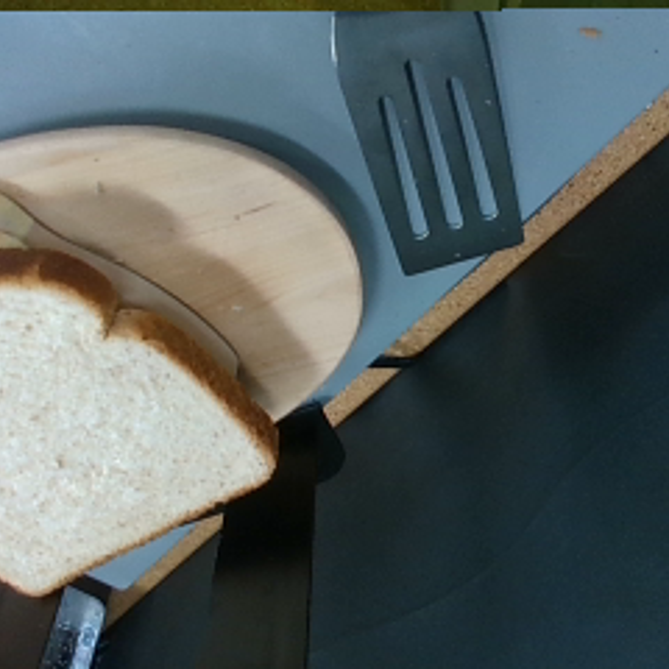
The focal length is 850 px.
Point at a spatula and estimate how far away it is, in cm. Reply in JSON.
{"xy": [416, 79], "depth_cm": 24.8}
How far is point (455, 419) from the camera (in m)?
0.536
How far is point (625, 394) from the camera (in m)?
0.427
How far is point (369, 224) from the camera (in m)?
0.275
